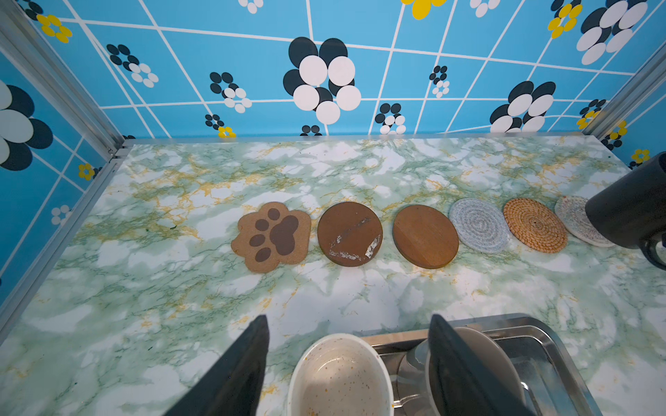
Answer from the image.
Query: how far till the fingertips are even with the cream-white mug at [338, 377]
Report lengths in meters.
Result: About 0.093 meters, forward only.
